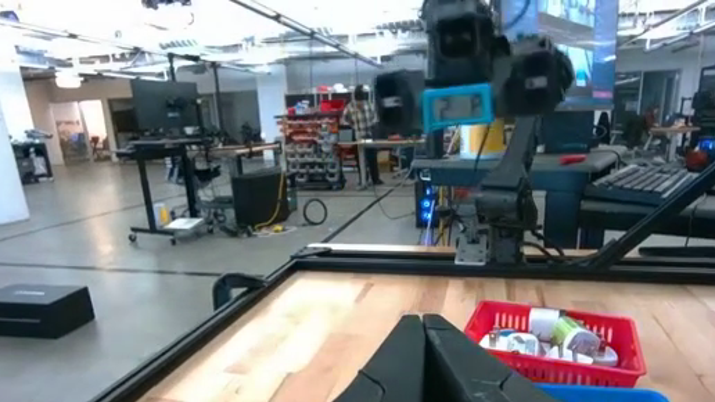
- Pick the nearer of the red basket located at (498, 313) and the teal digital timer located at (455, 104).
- the teal digital timer
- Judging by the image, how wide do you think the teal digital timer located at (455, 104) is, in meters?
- roughly 0.033 meters
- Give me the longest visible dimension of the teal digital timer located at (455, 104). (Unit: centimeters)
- roughly 6.1 centimeters
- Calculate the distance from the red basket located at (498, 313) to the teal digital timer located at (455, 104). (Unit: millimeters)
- roughly 222 millimeters
